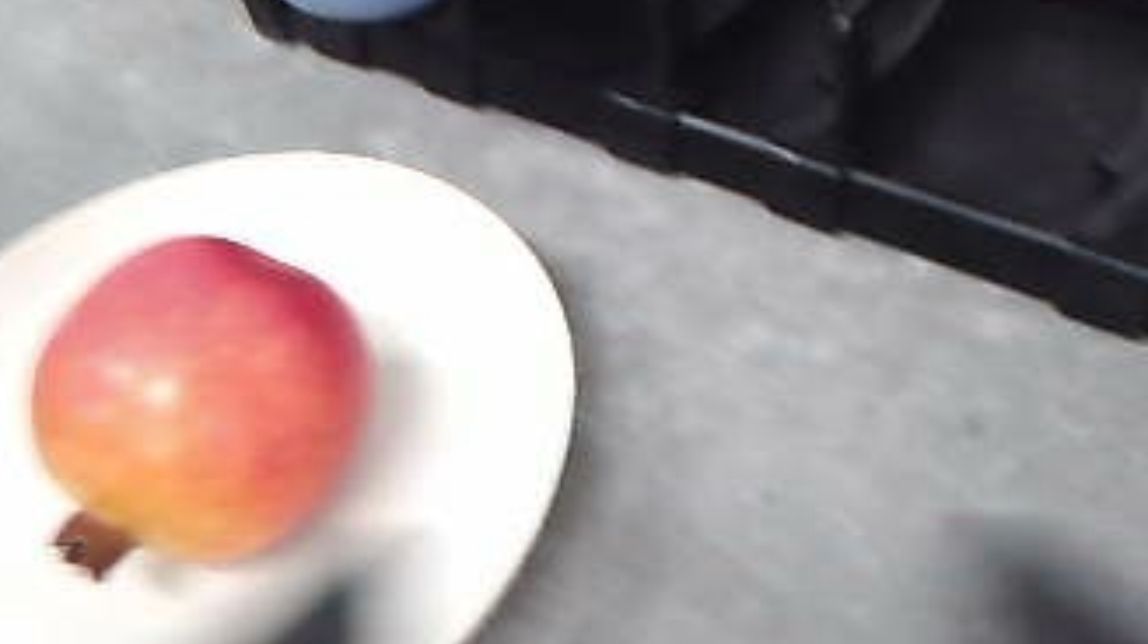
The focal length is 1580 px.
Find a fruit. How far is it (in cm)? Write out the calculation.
Pixel: (201, 383)
Opposite edges: (32, 421), (369, 377)
Apparent size = √((369 − 32)² + (421 − 377)²) = 340 px
True size ≈ 7.8 cm
Depth = focal length × true size / apparent size = 1580 × 7.8 / 340 = 36.2 cm
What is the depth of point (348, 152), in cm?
51.4
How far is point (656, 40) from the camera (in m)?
0.448
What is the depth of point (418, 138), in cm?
51.3
